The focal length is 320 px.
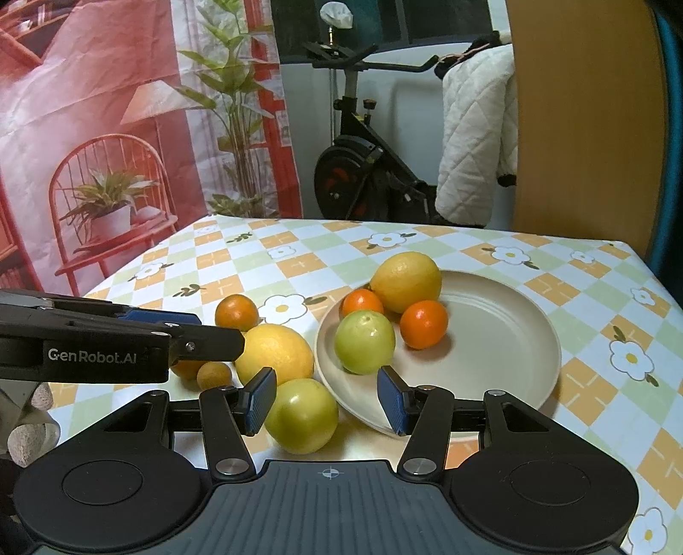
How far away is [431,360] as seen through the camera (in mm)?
239

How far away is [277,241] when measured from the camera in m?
0.499

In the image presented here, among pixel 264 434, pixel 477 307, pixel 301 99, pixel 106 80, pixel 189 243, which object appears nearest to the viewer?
pixel 264 434

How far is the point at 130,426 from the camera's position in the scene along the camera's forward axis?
0.068 metres

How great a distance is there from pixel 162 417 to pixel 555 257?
45.9 centimetres

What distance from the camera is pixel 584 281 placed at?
298 millimetres

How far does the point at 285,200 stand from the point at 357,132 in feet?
1.340

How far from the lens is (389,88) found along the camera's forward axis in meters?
1.227

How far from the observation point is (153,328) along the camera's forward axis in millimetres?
114

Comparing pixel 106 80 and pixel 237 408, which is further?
pixel 106 80

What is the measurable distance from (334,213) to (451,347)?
1.308 m

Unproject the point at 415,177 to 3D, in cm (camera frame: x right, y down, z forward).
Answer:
(31.6, -44.4, 107.8)

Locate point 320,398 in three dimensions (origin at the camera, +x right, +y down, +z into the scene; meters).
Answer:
(-0.005, 0.058, 0.181)

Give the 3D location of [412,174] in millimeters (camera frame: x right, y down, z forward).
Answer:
(309, -462, 1089)

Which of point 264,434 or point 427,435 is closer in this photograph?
point 427,435

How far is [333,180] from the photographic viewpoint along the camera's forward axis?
1.376m

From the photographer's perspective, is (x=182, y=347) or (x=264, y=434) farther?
(x=264, y=434)

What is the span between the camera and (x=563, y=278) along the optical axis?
310 mm

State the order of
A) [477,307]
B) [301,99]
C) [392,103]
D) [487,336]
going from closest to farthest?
[487,336]
[477,307]
[392,103]
[301,99]

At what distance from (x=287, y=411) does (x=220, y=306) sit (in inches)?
5.64

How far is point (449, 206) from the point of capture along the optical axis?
0.782 meters

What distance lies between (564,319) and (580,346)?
0.134 feet

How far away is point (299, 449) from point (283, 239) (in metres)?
0.380
